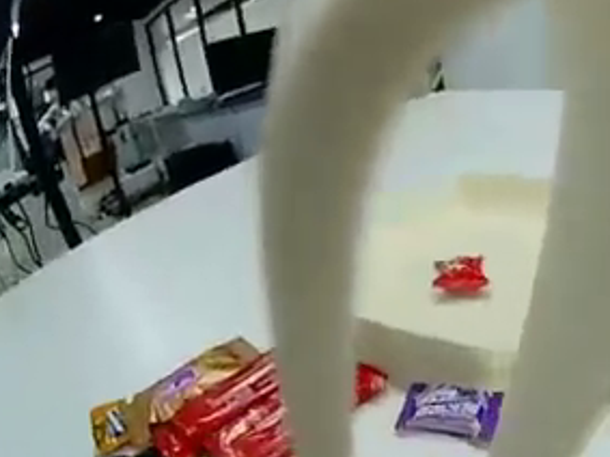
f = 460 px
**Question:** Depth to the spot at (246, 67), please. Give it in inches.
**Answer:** 108.2 in

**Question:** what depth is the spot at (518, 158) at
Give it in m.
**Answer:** 0.472 m

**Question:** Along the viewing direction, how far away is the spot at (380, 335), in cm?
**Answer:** 21.2 cm

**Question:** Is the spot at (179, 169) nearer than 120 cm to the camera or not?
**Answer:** no

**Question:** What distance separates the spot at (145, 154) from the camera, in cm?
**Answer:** 425.2 cm

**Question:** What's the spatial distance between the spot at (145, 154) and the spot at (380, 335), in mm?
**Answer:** 4424 mm

